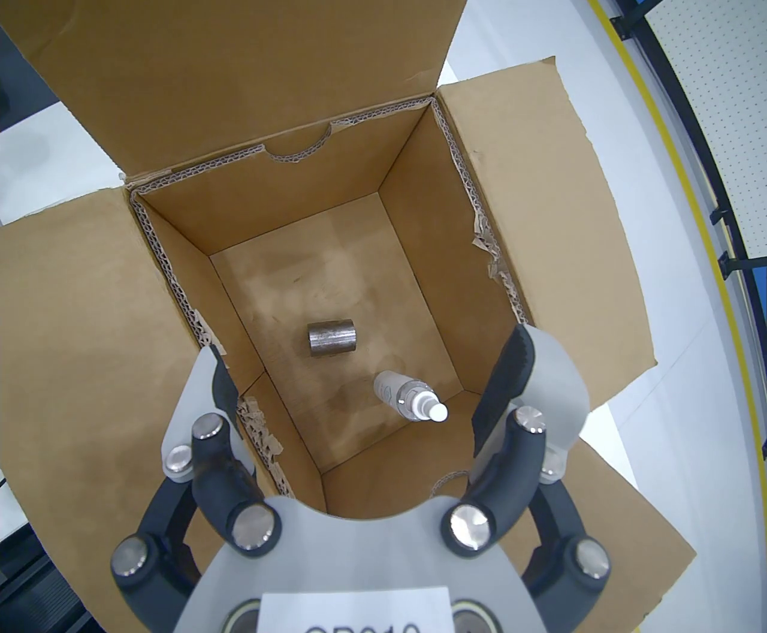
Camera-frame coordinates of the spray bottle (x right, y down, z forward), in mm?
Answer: 33, 69, 260
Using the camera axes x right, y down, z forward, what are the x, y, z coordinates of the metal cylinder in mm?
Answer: -42, 18, 317
